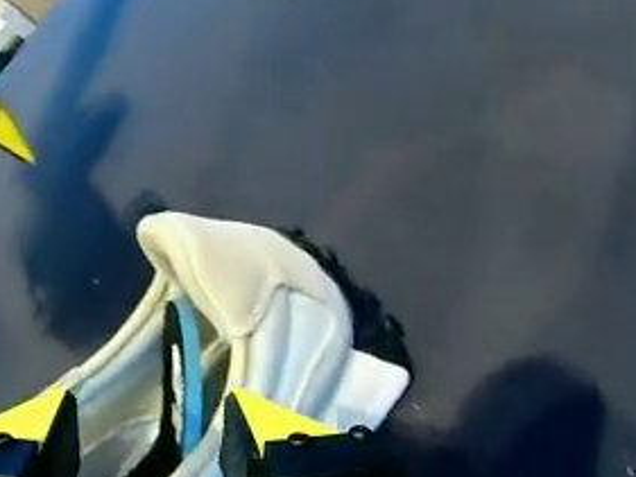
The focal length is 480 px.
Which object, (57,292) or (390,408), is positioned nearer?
(390,408)

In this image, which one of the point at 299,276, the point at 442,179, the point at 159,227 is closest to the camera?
the point at 159,227

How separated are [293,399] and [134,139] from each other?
12.40 inches

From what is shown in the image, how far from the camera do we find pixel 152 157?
1.204ft

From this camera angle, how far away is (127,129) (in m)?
0.407

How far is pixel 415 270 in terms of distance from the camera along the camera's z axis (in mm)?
232

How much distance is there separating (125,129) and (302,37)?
0.188m

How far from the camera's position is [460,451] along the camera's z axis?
185 millimetres

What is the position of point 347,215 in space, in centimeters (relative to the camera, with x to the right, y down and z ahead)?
(1.6, -1.2, 26.2)

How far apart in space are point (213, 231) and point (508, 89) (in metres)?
0.191

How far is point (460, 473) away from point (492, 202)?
0.123m

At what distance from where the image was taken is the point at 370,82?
29.6 centimetres

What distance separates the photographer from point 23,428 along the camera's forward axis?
0.263 feet

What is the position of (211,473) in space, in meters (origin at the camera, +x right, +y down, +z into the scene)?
(-0.028, 0.074, 0.134)

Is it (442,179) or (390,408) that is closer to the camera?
(390,408)

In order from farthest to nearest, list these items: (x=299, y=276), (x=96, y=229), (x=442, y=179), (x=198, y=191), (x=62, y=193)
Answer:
(x=62, y=193)
(x=96, y=229)
(x=198, y=191)
(x=442, y=179)
(x=299, y=276)

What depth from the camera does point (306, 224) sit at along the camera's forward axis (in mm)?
272

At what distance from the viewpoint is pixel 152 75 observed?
0.428m

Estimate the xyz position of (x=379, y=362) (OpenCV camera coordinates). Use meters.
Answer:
(0.028, 0.051, 0.195)

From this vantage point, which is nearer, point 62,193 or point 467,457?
point 467,457

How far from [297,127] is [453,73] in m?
0.108

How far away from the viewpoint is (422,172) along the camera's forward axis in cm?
25.3

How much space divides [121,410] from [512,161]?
221 mm
